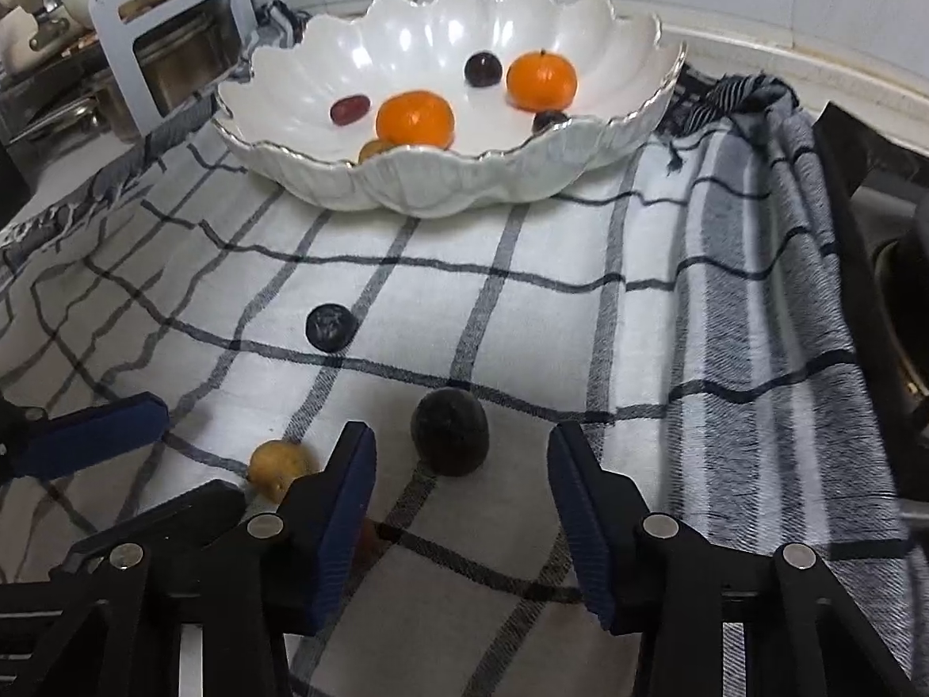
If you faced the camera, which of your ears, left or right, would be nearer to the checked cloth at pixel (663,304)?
left
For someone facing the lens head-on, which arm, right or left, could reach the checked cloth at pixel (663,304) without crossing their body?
left
